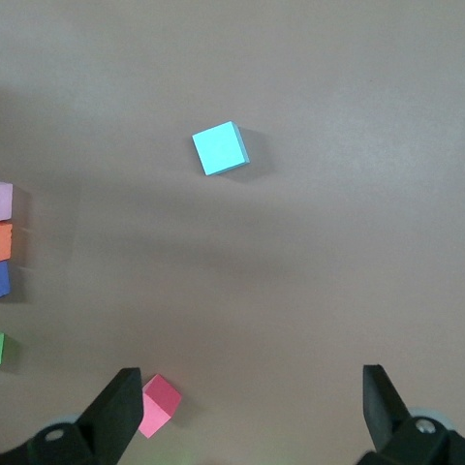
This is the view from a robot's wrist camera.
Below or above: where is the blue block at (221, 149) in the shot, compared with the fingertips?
above
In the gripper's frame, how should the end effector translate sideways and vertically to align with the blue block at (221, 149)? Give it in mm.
left: 65 mm, then up: 134 mm
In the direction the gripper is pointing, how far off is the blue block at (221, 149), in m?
0.376 m
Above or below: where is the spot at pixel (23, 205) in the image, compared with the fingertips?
above
